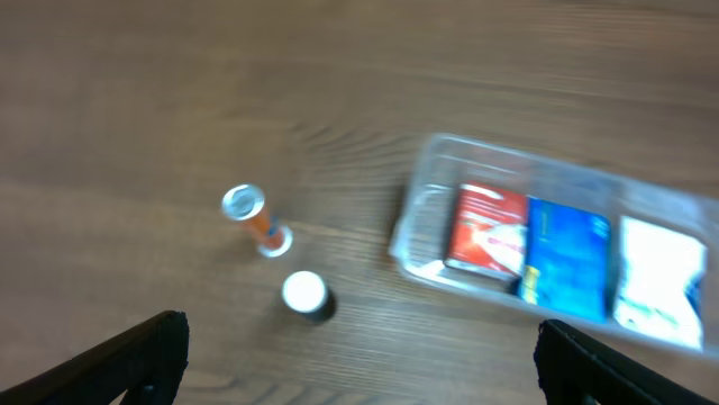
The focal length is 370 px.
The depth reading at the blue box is 35 cm.
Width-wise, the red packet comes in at 7 cm.
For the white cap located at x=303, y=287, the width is 3 cm.
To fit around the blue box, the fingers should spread 8 cm.
